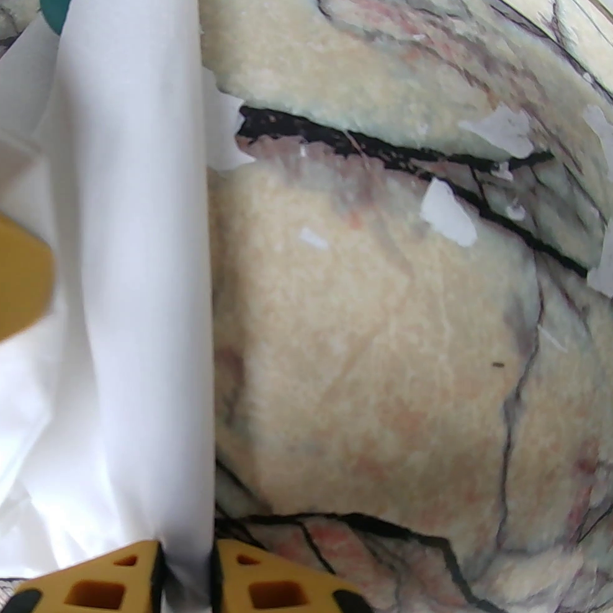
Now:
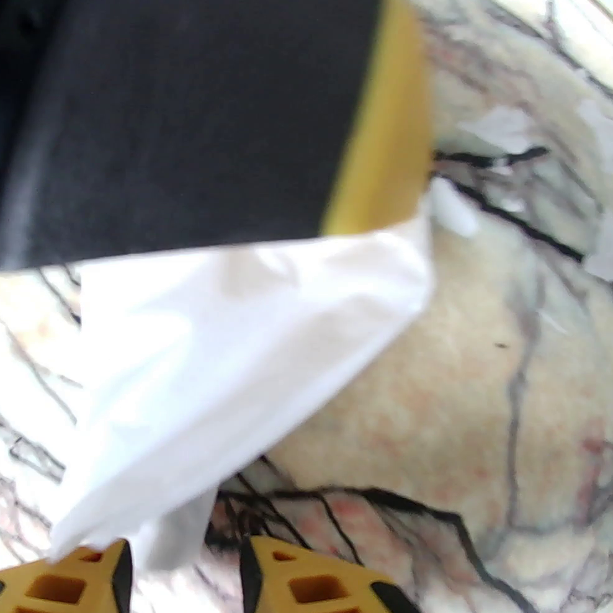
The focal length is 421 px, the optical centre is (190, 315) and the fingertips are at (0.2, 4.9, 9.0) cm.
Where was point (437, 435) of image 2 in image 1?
[426, 459]
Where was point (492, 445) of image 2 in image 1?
[484, 468]
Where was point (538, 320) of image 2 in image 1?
[537, 337]
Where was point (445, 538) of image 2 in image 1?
[431, 563]
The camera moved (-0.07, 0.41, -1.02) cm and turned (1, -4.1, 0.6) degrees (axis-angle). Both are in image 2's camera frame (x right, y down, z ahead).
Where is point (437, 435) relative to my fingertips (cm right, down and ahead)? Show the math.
Same point in image 1: (426, 459)
Lens distortion: too large to triangulate
Estimated depth ≈ 8.2 cm
Right of the camera ≈ 5.9 cm
Down from the camera ≈ 2.8 cm
Offset = (right, down, depth) - fingertips = (5.9, 2.8, 8.2) - (0.2, 4.9, 9.0) = (5.7, -2.1, -0.8) cm
Between the fingers? no
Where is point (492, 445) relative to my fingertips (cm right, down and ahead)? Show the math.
Same point in image 1: (484, 468)
Lens distortion: small
Without the rotation = (484, 468) rotated by (-1, 4.1, -0.6) degrees = (535, 482)
Disparity in x = 535 - 492 = 43 px
Pixels from centre = 535 - 190 = 345 px
Depth = (focal length * move right - pixels from centre * move ahead) / disparity = (421 * (-0.07) - 345 * (-1.02)) / 43 = (-29.47 - (-351.9)) / 43 = 322.43 / 43 = 7.5 cm
Right of the camera ≈ 7.2 cm
Down from the camera ≈ 3.1 cm
Offset = (right, down, depth) - fingertips = (7.2, 3.1, 7.5) - (0.2, 4.9, 9.0) = (7.0, -1.8, -1.5) cm
Between the fingers? no
